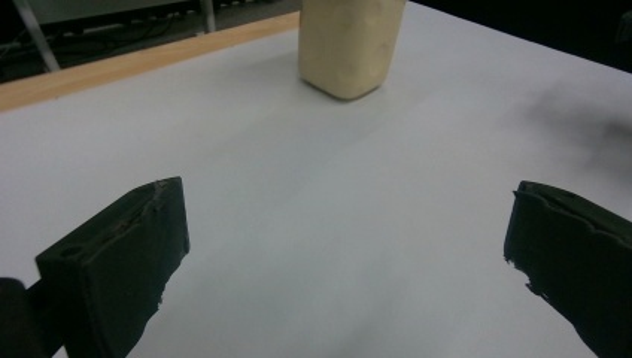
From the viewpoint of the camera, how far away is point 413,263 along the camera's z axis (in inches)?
8.16

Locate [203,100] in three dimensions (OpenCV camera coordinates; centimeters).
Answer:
(-11.1, -7.8, 31.8)

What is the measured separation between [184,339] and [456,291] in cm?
15.7

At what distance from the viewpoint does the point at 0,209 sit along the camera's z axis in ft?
0.680

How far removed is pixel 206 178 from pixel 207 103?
0.341ft

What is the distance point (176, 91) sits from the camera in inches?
12.82

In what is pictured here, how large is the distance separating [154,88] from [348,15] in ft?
0.668

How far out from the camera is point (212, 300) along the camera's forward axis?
178 millimetres

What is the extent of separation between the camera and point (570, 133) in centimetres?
33.7

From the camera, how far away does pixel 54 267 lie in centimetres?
5.4

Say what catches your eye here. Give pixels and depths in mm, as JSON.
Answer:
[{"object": "cup", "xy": [348, 46], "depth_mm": 295}]

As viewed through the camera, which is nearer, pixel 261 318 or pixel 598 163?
pixel 261 318

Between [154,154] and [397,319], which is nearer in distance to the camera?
[397,319]

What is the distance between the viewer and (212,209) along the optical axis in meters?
0.223

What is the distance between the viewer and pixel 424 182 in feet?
0.863

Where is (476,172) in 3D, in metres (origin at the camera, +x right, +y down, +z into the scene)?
(0.138, -0.006, 0.278)

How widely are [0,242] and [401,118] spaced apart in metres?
0.322

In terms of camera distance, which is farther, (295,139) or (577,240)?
(295,139)
